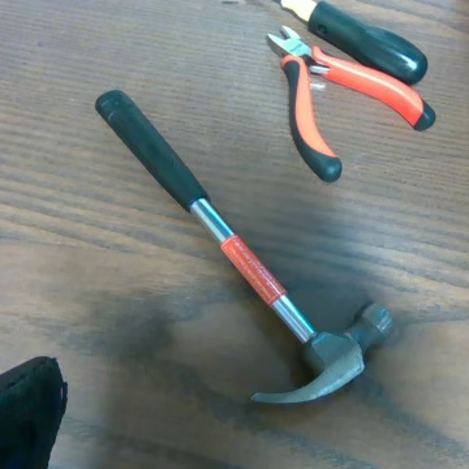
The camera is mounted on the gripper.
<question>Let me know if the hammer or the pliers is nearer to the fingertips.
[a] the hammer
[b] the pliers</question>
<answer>a</answer>
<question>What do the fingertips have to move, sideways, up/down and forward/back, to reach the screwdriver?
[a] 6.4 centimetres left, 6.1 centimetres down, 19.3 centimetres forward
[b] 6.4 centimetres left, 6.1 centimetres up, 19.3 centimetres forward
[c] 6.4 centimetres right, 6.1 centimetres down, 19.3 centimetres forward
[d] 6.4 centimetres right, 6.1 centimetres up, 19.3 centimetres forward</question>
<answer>d</answer>
